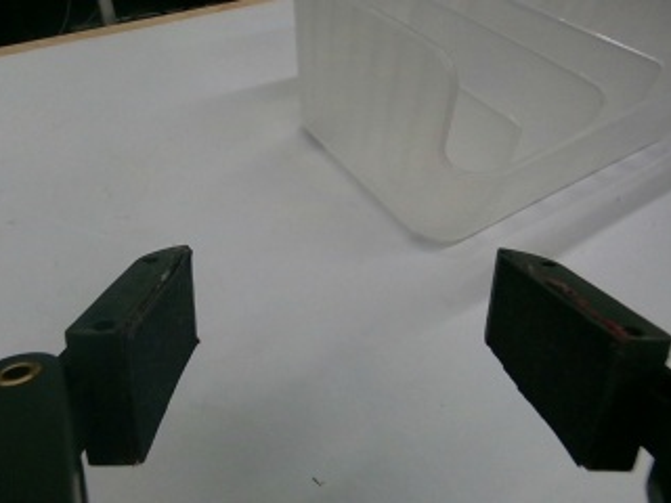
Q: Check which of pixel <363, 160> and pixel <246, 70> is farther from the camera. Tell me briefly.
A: Looks like pixel <246, 70>.
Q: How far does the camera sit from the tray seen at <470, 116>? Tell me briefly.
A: It's 301 mm away.
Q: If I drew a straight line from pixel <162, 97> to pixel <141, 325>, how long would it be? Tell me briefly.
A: approx 259 mm
